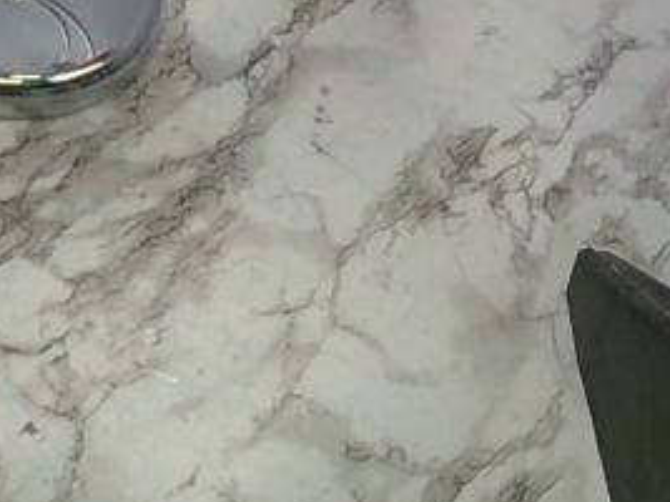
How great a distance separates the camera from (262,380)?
435mm

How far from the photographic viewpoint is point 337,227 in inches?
18.90

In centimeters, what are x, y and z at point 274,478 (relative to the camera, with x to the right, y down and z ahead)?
(-2.5, 9.3, 42.0)

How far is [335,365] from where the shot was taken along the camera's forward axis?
1.478ft

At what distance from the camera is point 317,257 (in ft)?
1.540

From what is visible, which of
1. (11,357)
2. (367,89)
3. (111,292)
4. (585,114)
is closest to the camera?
(11,357)

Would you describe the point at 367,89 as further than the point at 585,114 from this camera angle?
No

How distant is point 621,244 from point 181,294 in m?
0.250

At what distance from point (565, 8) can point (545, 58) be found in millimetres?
49

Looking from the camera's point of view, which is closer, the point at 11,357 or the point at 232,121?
the point at 11,357

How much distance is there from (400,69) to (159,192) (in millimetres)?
162

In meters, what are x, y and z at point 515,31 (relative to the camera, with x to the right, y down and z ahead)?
(0.109, -0.132, 0.583)

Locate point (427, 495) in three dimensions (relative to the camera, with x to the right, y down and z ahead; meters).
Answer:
(0.040, 0.106, 0.443)

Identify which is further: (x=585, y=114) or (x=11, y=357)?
(x=585, y=114)

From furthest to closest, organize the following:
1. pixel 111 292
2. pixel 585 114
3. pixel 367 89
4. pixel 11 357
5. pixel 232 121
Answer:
pixel 585 114 > pixel 367 89 > pixel 232 121 > pixel 111 292 > pixel 11 357

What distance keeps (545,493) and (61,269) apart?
24.1 cm

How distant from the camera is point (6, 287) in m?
0.408

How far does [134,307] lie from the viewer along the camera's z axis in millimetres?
425

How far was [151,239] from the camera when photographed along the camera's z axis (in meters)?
0.441

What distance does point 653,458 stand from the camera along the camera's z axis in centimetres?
11.9

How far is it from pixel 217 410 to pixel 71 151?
13.3cm

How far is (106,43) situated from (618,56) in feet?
1.069

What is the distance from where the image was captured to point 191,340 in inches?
16.92
